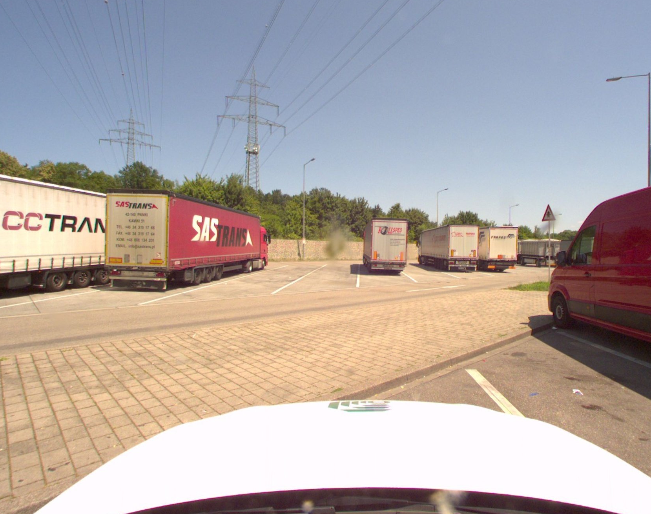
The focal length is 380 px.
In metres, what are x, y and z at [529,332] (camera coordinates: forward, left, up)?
(7.11, -3.98, -1.45)

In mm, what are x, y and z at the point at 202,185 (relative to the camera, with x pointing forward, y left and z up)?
(45425, 14047, 8244)

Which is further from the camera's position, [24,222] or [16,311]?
[24,222]

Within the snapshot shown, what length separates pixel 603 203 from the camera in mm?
6309

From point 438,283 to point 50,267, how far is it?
17529mm

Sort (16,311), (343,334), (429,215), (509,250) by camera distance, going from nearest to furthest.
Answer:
1. (343,334)
2. (16,311)
3. (509,250)
4. (429,215)

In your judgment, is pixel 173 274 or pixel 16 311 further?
pixel 173 274

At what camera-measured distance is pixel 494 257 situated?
31792 millimetres

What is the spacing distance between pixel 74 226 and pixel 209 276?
20.0 ft

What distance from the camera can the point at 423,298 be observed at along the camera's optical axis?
11.8 meters

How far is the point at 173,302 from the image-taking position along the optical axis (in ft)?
43.9

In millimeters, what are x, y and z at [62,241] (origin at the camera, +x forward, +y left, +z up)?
(15605, 10118, 610)

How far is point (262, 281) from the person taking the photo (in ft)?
68.8

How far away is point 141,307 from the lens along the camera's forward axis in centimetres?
1230

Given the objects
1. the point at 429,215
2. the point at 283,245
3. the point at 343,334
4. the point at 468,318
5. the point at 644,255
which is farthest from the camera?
the point at 429,215

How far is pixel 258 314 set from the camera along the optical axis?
9.95 meters

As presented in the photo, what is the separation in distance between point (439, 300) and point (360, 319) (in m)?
4.18

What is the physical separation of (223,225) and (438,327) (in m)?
16.4

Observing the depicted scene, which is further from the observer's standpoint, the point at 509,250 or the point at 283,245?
the point at 283,245

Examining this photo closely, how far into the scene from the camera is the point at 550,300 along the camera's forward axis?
27.0 feet

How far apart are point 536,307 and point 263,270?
22.5 m

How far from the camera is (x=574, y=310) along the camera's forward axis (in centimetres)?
708

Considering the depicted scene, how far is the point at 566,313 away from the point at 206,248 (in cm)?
1607
